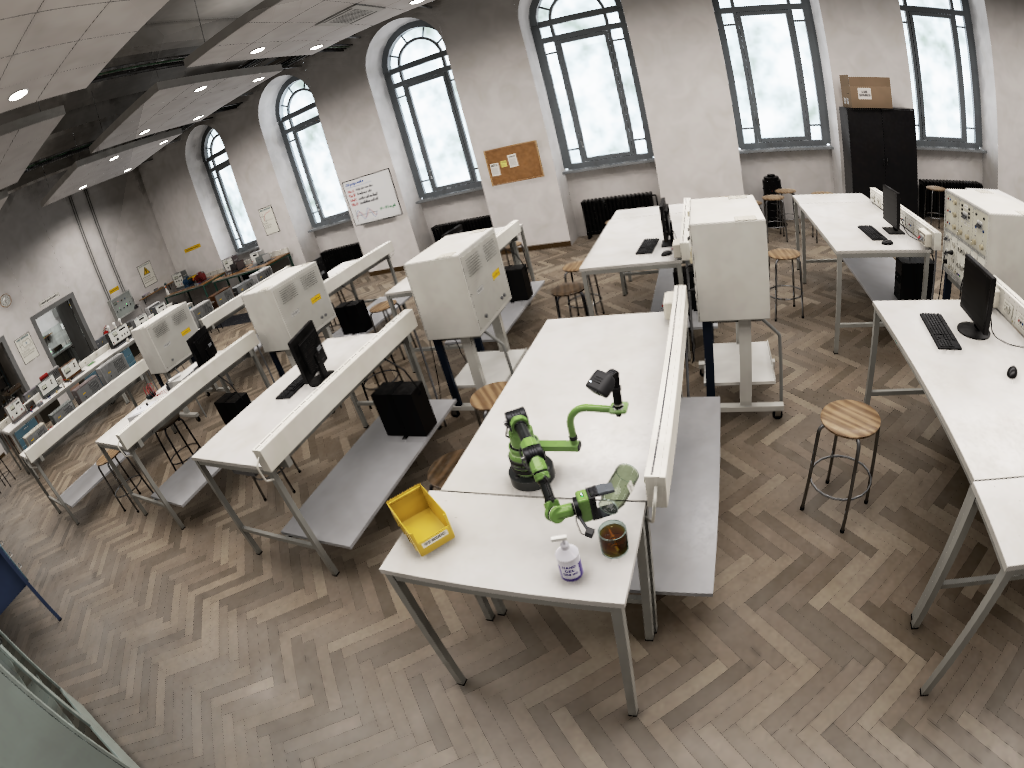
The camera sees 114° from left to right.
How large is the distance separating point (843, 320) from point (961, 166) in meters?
5.09

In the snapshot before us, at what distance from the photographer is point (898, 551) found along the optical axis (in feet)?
6.71

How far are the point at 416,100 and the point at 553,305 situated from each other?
7022 millimetres

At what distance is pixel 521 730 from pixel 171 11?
7.84 meters

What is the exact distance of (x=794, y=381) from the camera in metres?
3.55

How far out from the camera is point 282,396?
324.9 centimetres

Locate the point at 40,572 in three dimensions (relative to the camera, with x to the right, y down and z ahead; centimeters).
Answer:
(-489.4, 195.6, 348.3)

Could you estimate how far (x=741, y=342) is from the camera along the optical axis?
304.9cm

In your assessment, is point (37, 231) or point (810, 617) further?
point (37, 231)

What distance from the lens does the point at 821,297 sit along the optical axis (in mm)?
4603

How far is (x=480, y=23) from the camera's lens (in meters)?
6.50

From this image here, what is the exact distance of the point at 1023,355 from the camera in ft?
5.50

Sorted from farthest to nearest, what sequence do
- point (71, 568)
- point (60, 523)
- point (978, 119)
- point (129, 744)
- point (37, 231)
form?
1. point (37, 231)
2. point (978, 119)
3. point (60, 523)
4. point (71, 568)
5. point (129, 744)

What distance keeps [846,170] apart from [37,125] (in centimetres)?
1010.2

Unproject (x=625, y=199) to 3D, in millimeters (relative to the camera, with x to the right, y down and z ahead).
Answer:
(1787, -2904, 7615)

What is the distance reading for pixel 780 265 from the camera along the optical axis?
218.21 inches

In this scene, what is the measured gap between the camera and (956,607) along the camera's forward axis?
163.6cm

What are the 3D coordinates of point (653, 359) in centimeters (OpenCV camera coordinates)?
(72.1, -12.5, 255.2)

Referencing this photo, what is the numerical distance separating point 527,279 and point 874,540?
4194mm

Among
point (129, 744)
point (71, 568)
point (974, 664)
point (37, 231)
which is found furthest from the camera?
point (37, 231)

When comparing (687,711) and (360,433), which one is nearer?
(687,711)

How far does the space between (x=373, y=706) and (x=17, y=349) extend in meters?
11.77
